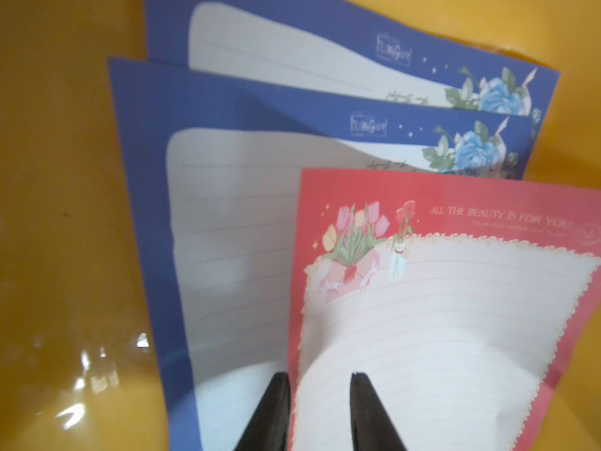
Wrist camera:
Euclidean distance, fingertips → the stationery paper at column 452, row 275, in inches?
2.9 in
